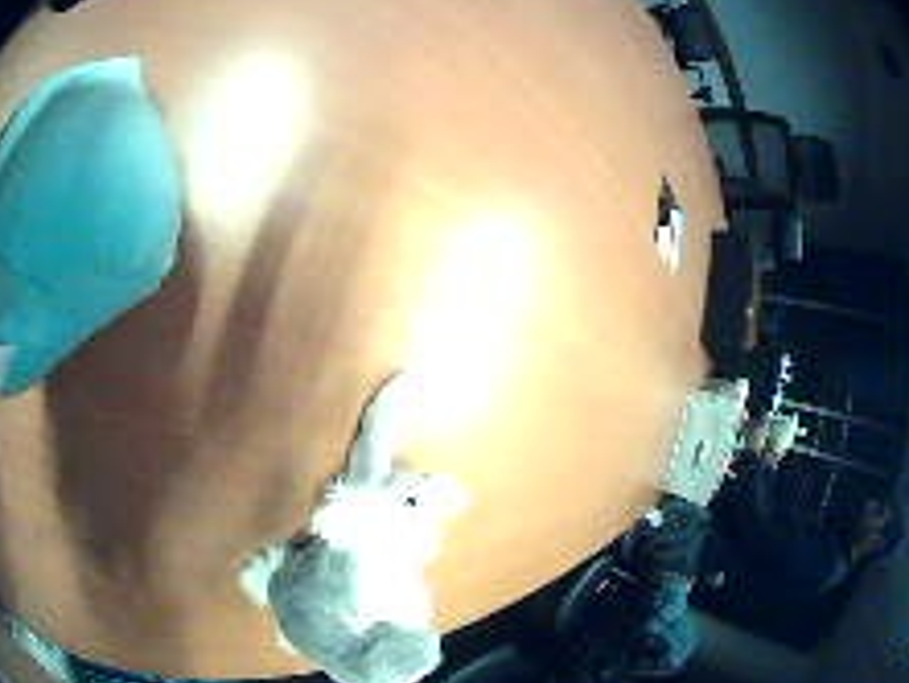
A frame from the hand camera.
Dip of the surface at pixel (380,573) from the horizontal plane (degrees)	34 deg
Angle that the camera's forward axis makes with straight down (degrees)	38 deg
